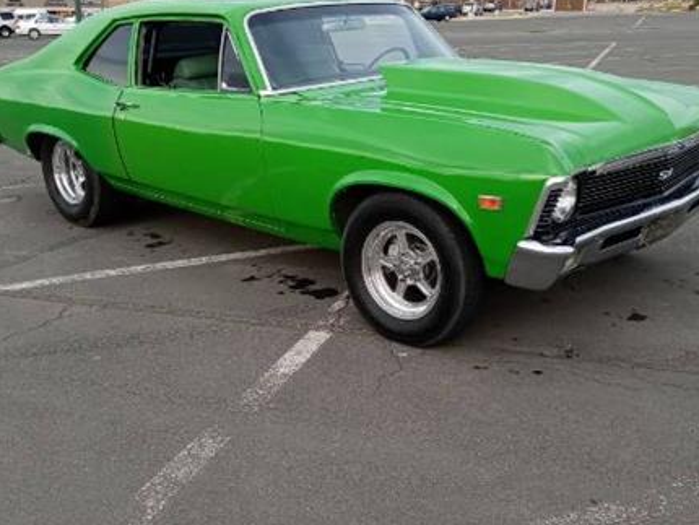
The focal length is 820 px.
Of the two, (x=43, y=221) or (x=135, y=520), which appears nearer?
(x=135, y=520)

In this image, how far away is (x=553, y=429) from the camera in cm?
333

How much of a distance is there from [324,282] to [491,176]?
1.81 metres

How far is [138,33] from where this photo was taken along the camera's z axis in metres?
5.40

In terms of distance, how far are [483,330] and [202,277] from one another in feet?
6.19

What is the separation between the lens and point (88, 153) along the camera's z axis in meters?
5.77

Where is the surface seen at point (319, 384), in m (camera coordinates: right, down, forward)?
(-0.14, 0.56, 3.75)

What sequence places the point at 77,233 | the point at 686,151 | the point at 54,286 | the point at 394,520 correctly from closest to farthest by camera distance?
the point at 394,520 < the point at 686,151 < the point at 54,286 < the point at 77,233

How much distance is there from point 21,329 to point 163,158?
4.44 feet

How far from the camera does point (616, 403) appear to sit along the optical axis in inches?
139

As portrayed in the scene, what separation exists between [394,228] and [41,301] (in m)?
2.24

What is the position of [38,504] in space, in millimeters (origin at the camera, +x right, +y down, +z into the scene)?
(-1104, 859, 2877)

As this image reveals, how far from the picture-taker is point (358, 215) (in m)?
4.08

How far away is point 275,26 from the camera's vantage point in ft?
15.6

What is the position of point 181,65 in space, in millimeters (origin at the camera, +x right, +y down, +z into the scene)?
(-1062, -1241, 5192)

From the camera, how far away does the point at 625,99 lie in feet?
13.7

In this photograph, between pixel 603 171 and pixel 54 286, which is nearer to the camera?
pixel 603 171

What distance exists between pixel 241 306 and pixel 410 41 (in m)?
2.09

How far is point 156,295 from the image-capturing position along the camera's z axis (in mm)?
4911

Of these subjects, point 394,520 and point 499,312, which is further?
point 499,312

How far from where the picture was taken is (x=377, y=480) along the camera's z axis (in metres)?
3.00

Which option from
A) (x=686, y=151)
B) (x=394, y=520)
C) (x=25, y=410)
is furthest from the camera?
(x=686, y=151)

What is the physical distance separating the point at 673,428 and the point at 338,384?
143 cm
